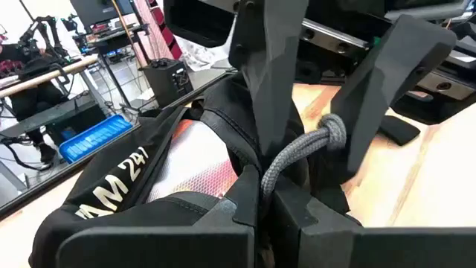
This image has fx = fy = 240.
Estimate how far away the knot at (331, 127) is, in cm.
10.7
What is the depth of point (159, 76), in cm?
262.8
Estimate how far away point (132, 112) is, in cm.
309.8
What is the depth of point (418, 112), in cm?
16.0
